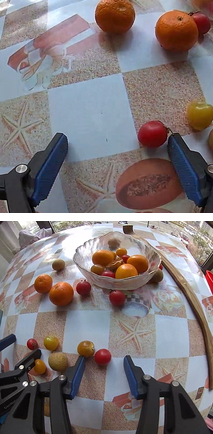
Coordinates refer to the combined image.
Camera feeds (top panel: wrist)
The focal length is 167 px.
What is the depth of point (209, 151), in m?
0.115
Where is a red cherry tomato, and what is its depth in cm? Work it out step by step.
Location: (153, 133)
Edges: (143, 146), (162, 122)
Size in the image = sqrt((162 - 143)**2 + (146 - 122)**2) = 31 px
Real size ~ 2.1 cm
Distance from the camera = focal length * real size / size in the image = 167 * 2.1 / 31 = 11.3 cm
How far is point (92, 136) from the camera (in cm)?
12.3
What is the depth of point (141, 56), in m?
0.145
